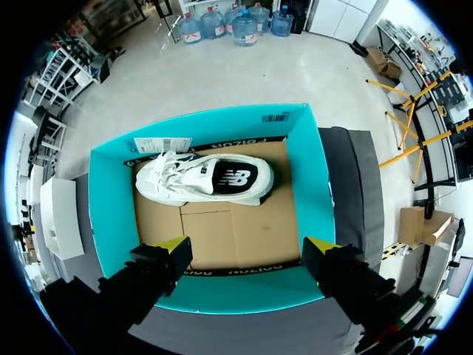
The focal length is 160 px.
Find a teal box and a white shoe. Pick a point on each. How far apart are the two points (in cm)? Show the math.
Teal box: at (281, 288), depth ≈ 20.7 cm
White shoe: at (174, 179), depth ≈ 23.4 cm
Gap across the image ≈ 25.1 cm
Depth gap = 23.4 − 20.7 = 2.7 cm
Distance = √(gap across the image² + depth gap²) = √(25.1² + 2.7²) = 25.2 cm
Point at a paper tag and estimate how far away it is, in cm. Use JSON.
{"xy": [145, 144], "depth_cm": 23.5}
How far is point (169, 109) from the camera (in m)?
1.175
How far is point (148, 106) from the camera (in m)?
1.184
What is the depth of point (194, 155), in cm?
27.2
